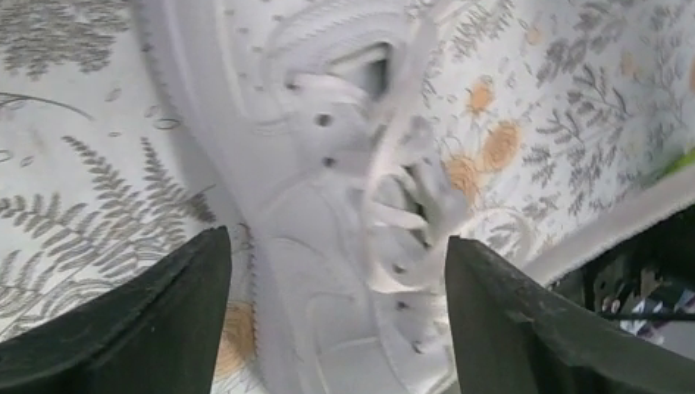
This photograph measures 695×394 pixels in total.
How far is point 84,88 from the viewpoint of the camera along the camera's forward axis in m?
0.223

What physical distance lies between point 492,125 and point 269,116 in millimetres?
189

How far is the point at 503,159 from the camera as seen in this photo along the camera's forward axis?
1.214 ft

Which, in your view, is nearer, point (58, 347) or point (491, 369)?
point (58, 347)

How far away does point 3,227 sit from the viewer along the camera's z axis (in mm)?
223

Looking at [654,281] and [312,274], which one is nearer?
[312,274]

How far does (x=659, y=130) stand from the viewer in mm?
464

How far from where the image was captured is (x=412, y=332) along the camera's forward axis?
204 mm

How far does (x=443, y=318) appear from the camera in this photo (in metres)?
0.204

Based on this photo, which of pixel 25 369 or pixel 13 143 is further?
pixel 13 143

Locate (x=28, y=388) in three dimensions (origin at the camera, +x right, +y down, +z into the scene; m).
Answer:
(-0.030, 0.018, 0.060)

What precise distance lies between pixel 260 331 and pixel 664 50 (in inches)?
13.22

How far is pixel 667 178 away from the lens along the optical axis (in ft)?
1.596

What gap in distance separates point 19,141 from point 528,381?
194mm

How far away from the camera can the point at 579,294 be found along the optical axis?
1.536 feet

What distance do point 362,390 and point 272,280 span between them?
0.054m

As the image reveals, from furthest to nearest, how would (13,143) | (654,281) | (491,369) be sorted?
1. (654,281)
2. (13,143)
3. (491,369)

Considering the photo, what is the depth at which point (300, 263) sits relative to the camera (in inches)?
8.63

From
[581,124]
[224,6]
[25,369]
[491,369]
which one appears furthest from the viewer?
[581,124]

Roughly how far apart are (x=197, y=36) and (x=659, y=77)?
362 mm

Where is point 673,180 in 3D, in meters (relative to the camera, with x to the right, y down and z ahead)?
(0.255, -0.013, 0.491)

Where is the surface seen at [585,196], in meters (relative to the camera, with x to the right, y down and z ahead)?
(0.164, -0.001, 0.435)

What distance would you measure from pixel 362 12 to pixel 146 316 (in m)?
0.134
